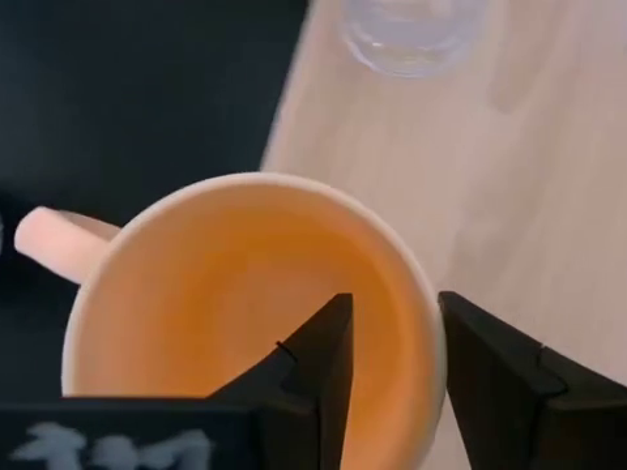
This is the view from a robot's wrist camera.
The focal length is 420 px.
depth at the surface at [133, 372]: 0.112 m
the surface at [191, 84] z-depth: 0.256 m
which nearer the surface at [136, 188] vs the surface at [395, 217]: the surface at [395, 217]
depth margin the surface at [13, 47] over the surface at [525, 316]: 0.088 m
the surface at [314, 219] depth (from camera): 0.110 m
